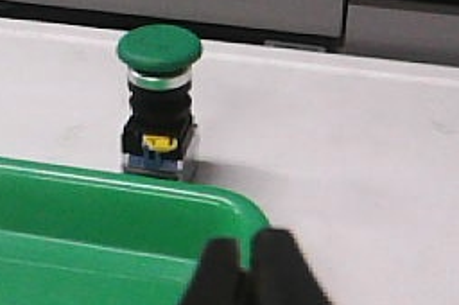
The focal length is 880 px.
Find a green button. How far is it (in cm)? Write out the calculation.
Location: (160, 49)
Edge pixels: (117, 50), (201, 50)
Span in pixels = 201 - 117 = 84 px
True span ≈ 3.7 cm
Distance from the camera = focal length · true span / span in pixels = 880 · 3.7 / 84 = 38.8 cm
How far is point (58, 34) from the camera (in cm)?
56.6
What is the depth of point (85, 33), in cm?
57.0
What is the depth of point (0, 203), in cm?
39.2
